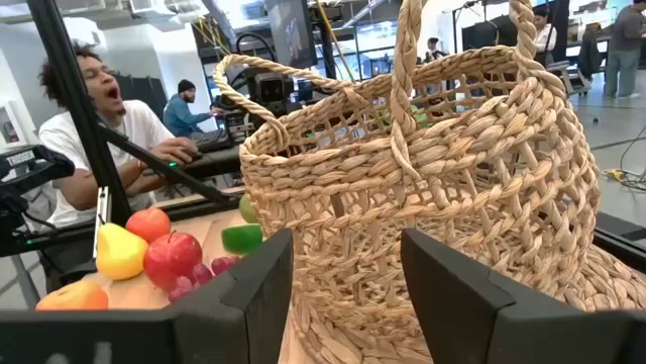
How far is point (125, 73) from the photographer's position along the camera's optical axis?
15.278ft

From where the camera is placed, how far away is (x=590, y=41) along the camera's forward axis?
4069 mm

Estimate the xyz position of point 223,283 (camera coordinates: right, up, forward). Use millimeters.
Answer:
(-20, -20, 68)

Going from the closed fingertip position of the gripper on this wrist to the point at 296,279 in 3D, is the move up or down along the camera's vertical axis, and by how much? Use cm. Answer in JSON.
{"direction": "down", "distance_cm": 6.3}

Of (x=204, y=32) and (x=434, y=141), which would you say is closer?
(x=434, y=141)

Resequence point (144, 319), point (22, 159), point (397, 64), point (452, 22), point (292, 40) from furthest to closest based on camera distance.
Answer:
point (452, 22)
point (292, 40)
point (22, 159)
point (397, 64)
point (144, 319)

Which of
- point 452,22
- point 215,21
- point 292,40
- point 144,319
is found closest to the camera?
point 144,319

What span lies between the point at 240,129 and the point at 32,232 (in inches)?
22.88

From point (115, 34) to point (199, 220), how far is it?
16.909ft

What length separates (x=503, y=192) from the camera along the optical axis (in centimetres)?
19.3

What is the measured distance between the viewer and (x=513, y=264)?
207mm

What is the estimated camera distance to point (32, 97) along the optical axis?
145.05 inches

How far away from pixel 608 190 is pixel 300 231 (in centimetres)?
319.8

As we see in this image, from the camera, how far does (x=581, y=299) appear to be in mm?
304

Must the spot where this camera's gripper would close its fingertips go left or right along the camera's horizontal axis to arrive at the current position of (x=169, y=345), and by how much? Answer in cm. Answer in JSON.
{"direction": "left", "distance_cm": 2.7}

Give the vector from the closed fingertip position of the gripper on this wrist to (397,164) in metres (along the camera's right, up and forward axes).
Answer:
(0.033, 0.030, 0.084)

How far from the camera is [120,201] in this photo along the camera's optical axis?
72.0 centimetres

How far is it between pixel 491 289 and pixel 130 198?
85.3 cm

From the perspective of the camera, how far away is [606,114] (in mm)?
4175

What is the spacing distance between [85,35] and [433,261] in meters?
5.84

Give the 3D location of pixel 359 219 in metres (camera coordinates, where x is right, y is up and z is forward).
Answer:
(0.024, -0.023, 0.210)

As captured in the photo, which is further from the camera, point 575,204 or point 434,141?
point 575,204

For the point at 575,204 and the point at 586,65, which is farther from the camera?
the point at 586,65

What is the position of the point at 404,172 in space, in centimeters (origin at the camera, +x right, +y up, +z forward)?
(4.7, 0.7, 18.9)

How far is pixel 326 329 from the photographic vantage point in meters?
0.33

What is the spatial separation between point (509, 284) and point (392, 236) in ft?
0.48

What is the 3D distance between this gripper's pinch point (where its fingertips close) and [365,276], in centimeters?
12.4
